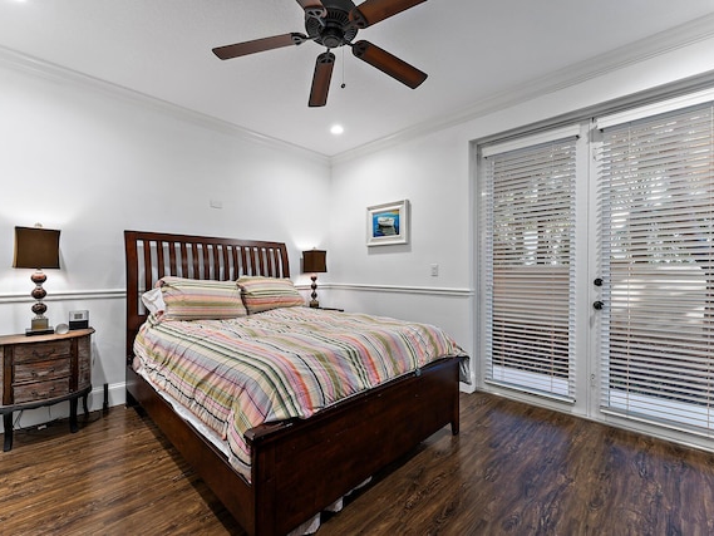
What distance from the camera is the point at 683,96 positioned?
8.22 feet

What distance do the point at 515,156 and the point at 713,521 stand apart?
2.80 m

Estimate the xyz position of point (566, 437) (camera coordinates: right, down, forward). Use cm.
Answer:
(151, 123, 257)

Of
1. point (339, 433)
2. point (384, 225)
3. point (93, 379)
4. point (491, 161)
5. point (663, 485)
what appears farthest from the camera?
point (384, 225)

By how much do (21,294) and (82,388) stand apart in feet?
2.83

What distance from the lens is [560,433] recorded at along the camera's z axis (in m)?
2.63

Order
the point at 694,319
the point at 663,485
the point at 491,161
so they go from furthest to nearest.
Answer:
the point at 491,161 → the point at 694,319 → the point at 663,485

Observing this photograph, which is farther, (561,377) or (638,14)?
(561,377)

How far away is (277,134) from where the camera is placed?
411 cm

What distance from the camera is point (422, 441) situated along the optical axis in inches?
92.1

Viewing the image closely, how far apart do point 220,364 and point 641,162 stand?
3.21 m

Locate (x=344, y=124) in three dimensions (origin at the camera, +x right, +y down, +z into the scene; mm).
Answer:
(-144, -1571, 3818)

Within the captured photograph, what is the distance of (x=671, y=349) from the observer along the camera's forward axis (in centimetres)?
253

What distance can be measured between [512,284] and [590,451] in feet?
4.75

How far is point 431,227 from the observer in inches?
150

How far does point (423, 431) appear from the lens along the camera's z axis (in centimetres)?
228

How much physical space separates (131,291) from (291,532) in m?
2.45

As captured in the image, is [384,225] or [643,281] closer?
[643,281]

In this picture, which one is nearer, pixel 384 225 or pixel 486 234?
pixel 486 234

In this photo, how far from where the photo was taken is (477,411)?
3045mm

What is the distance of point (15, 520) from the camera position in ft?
5.24

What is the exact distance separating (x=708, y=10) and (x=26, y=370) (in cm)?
494

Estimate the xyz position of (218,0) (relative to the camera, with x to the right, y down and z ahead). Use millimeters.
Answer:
(-825, -1593, 2044)
